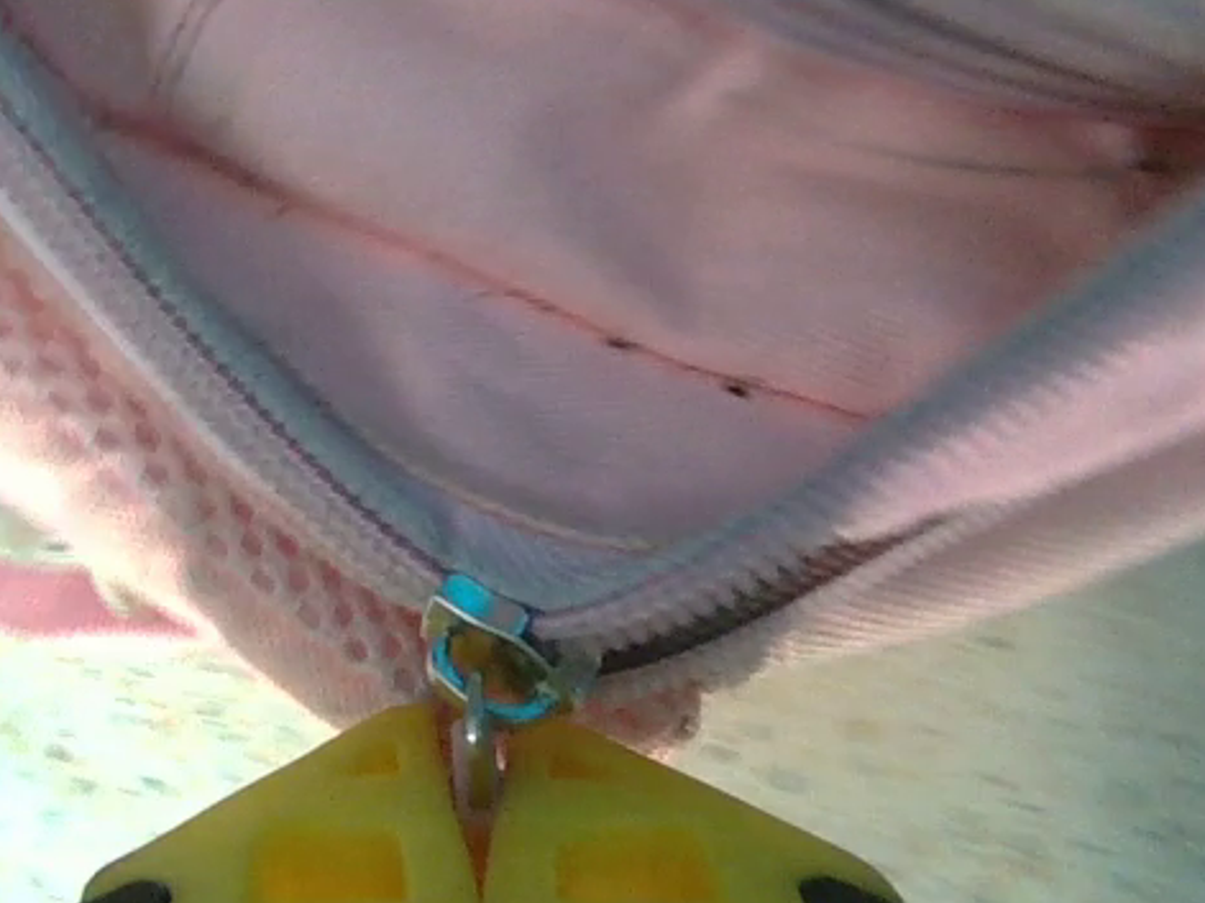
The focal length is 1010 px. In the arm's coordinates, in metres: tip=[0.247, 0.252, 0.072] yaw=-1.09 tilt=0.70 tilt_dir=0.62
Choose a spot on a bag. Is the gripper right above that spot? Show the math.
Bag: at (699, 213)
Spot straight below the gripper: (525, 723)
Gap right in the image: about 0.027 m
Gap up in the image: about 0.068 m
Image right, in the arm's axes = (cos(yaw), sin(yaw)) = (cos(-1.09), sin(-1.09)) = (0.462, -0.887)
Image up, in the arm's axes = (-sin(yaw), cos(yaw)) = (0.887, 0.462)
Move = gap right * image right + gap up * image up = 0.027 * (0.462, -0.887) + 0.068 * (0.887, 0.462) = (0.073, 0.007) m
Goal = tip + move = (0.247, 0.252) + (0.073, 0.007) = (0.320, 0.259) m
Length of the move = sqrt(0.073^2 + 0.007^2) = 0.073 m
Lined up (within 0.02 m)? 0.073 >= 0.02, so no
